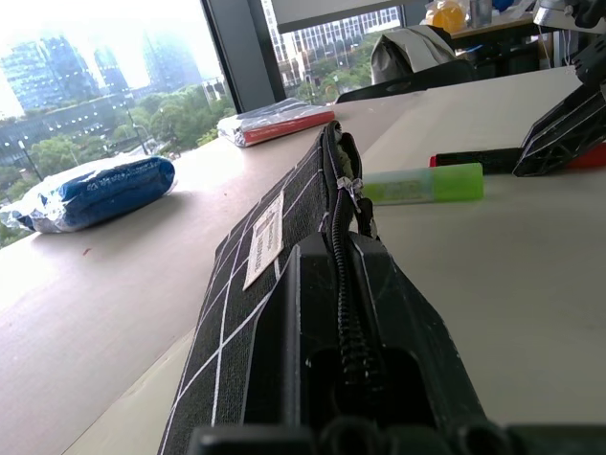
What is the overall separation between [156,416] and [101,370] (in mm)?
61

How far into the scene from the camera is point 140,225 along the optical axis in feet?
1.34

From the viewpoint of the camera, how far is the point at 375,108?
2.044 feet

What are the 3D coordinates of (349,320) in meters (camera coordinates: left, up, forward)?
(-0.008, -0.016, 0.067)

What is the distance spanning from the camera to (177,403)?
14.3 centimetres

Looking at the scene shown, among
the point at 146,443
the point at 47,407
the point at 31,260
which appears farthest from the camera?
the point at 31,260

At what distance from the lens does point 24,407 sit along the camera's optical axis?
0.20m

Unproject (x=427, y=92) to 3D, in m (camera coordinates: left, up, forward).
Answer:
(-0.209, 0.229, 0.637)

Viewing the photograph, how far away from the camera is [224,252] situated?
9.27 inches

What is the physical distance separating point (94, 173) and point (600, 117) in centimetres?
46.8

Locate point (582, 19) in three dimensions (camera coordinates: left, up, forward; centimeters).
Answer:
(-16.6, 12.3, 22.2)

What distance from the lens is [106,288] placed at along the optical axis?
293mm

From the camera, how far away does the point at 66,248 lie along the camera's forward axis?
404 millimetres

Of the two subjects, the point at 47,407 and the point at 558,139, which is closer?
the point at 47,407

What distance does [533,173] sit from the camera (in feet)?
0.86

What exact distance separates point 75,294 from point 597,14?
1.319 feet

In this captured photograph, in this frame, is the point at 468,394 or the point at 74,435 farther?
the point at 74,435

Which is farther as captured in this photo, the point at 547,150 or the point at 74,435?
the point at 547,150

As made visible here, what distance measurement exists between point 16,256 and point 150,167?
0.18 meters

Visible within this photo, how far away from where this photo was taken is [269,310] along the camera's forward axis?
0.226 feet

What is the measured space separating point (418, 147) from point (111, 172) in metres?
0.35

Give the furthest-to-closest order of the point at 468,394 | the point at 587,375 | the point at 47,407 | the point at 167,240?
the point at 167,240
the point at 47,407
the point at 587,375
the point at 468,394

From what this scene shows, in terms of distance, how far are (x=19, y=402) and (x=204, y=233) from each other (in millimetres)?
181
